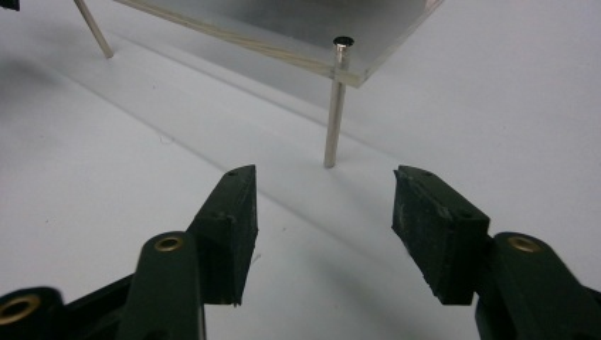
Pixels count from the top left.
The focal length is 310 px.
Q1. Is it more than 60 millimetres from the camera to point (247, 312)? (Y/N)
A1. Y

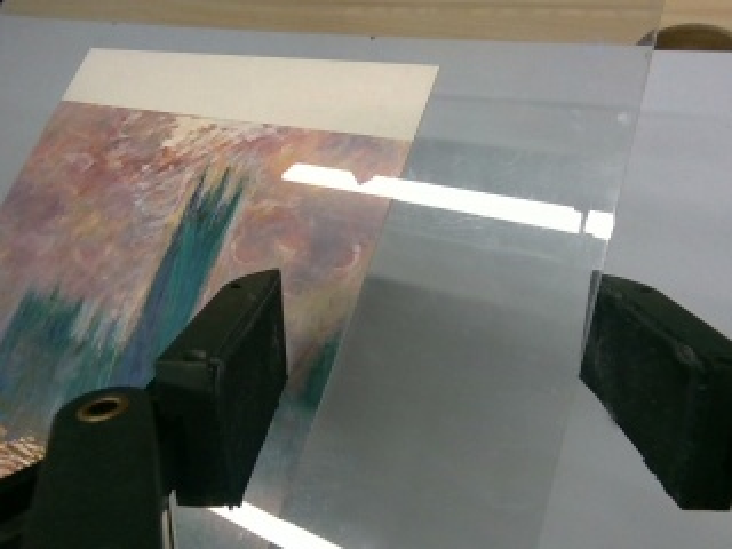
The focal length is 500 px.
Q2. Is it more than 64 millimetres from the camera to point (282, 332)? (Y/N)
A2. Y

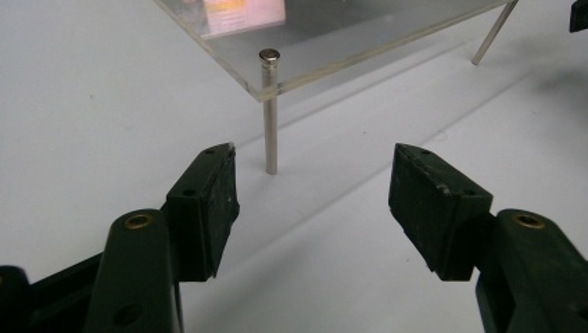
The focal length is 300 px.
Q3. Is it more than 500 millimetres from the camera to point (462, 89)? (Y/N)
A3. N

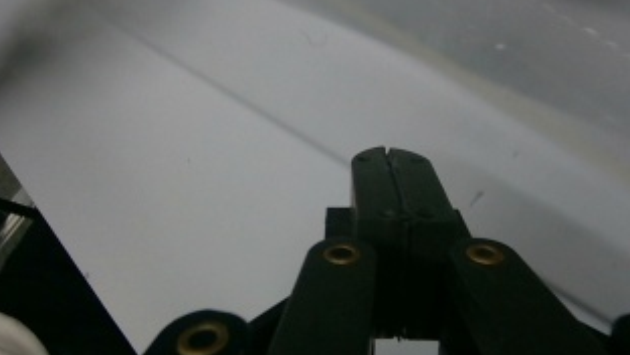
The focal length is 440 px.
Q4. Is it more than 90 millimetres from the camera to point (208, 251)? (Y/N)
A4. Y

